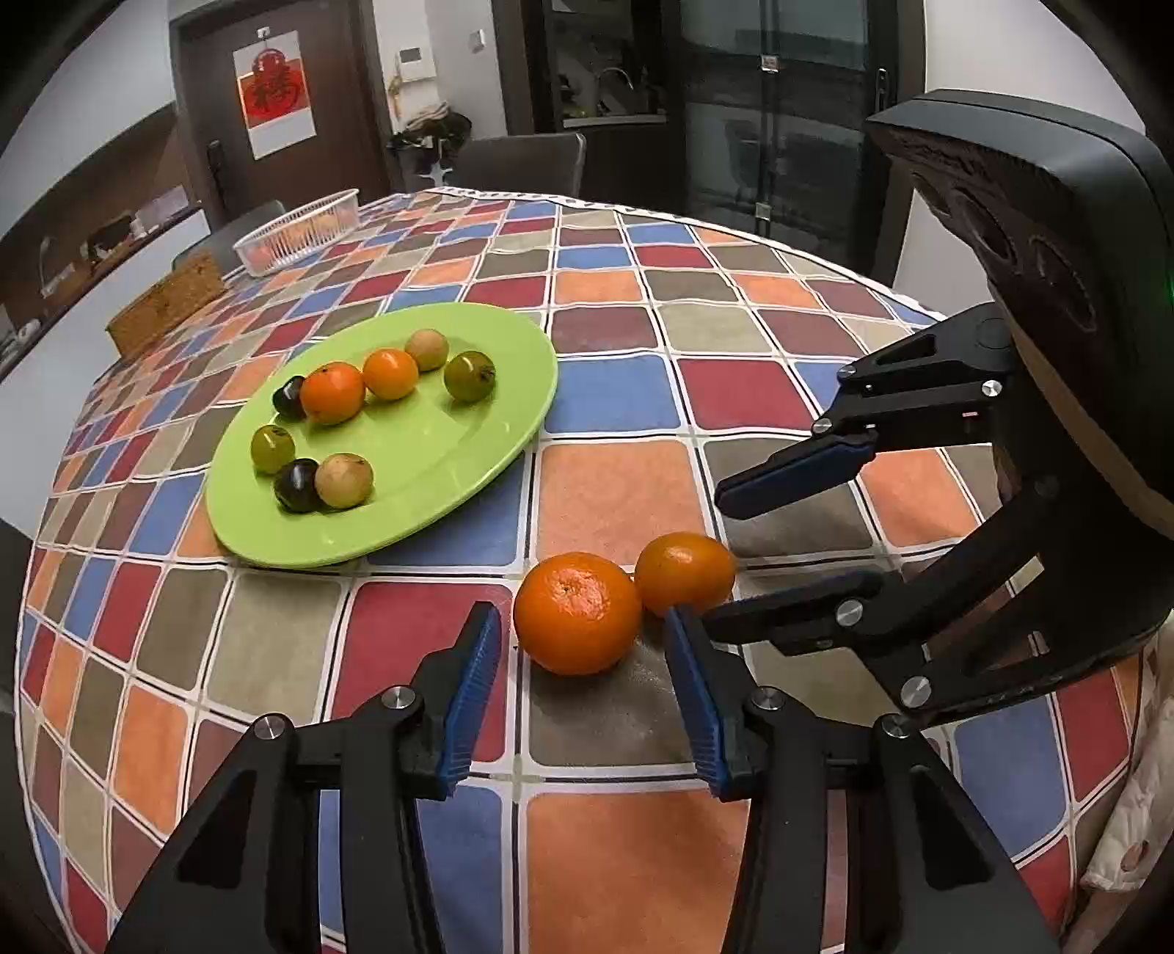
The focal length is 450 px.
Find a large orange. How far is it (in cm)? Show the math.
Position in the image: (577, 607)
Endpoints: (513, 613), (640, 613)
Span in pixels = 640 - 513 = 127 px
Physical span ≈ 3.8 cm
Depth = focal length × physical span / span in pixels = 450 × 3.8 / 127 = 13.5 cm
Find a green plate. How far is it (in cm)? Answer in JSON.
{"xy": [434, 452], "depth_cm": 21.4}
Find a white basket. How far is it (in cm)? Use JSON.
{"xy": [320, 223], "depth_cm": 57.7}
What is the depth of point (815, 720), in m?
0.07
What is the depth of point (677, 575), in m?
0.14
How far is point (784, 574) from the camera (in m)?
0.16
